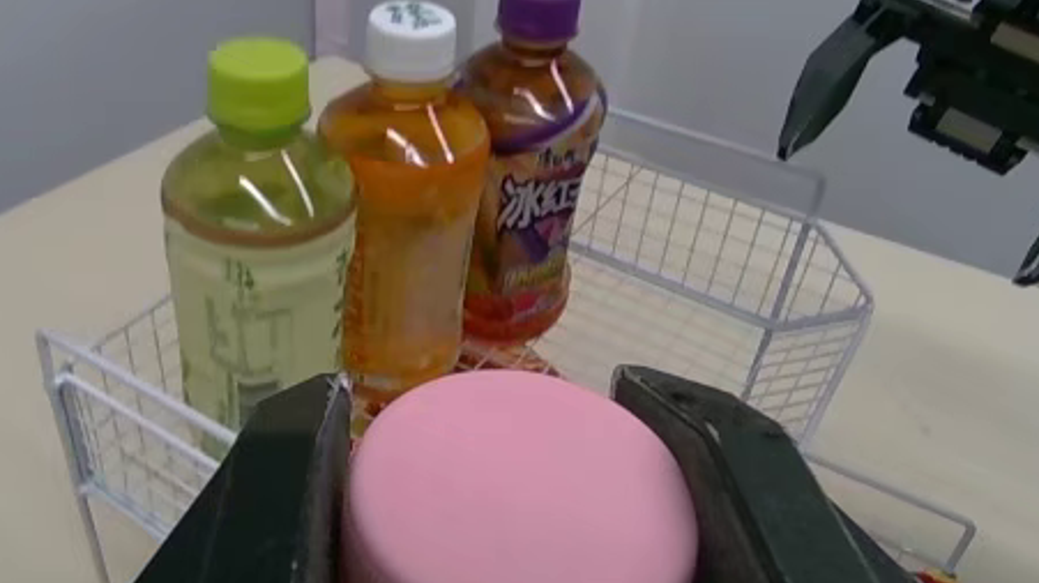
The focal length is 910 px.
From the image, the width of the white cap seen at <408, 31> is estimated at 2.6 centimeters.
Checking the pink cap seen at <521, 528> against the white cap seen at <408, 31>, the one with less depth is the pink cap.
